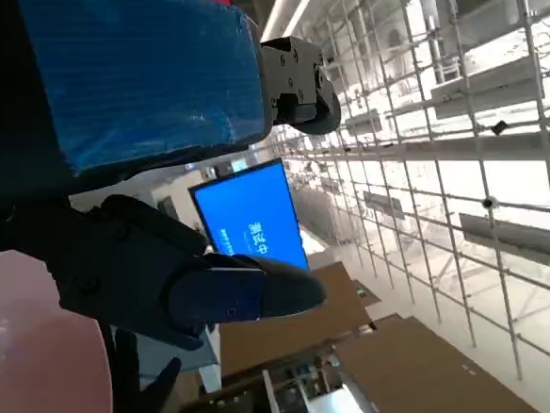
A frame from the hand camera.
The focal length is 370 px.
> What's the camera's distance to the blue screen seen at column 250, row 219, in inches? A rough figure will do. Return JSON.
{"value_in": 56}
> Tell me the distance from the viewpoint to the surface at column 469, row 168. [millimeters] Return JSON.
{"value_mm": 3356}
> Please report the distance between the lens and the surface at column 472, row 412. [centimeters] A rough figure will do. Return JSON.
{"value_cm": 272}
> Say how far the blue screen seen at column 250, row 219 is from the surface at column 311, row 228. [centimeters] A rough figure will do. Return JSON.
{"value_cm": 516}
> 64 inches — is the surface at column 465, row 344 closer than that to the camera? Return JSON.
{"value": false}
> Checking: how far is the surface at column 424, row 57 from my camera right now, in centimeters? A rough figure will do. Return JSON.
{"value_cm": 348}
